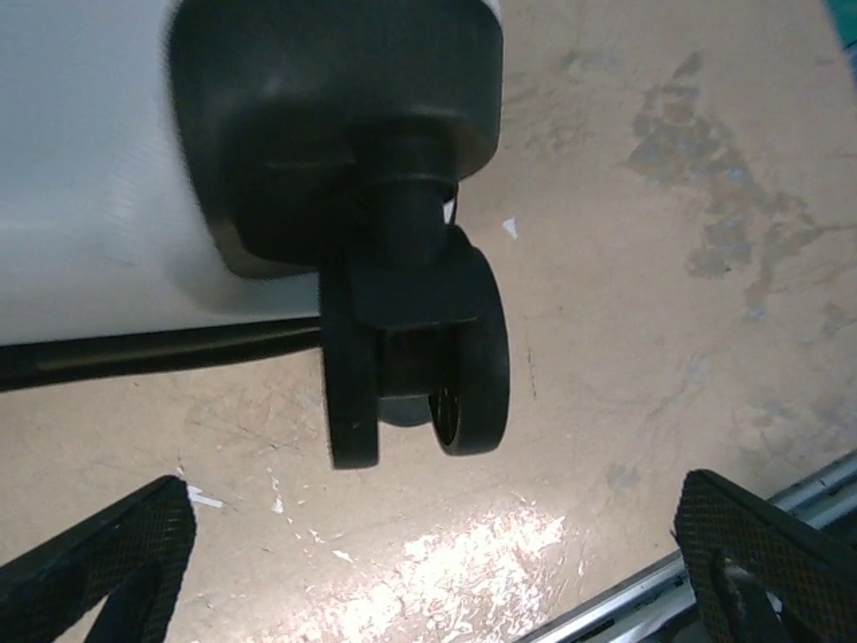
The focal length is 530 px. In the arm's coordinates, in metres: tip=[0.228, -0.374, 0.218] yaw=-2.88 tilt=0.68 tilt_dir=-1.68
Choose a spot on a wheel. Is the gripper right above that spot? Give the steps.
Wheel: pixel (455, 348)
Going straight down, the gripper lands at: (332, 437)
Offset right in the image ≈ 0.010 m
Offset up in the image ≈ 0.030 m
Image right, in the arm's axes = (cos(yaw), sin(yaw)) = (cos(-2.88), sin(-2.88)) = (-0.966, -0.259)
Image up, in the arm's axes = (-sin(yaw), cos(yaw)) = (0.259, -0.966)
Move = offset right × image right + offset up × image up = 0.010 × (-0.966, -0.259) + 0.030 × (0.259, -0.966) = (-0.002, -0.032) m
New position = tip + move = (0.228, -0.374) + (-0.002, -0.032) = (0.226, -0.406) m
Length of the move = √((-0.002)² + (-0.032)²) = 0.032 m
Lined up (within 0.02 m)? 0.032 ≥ 0.02, so no
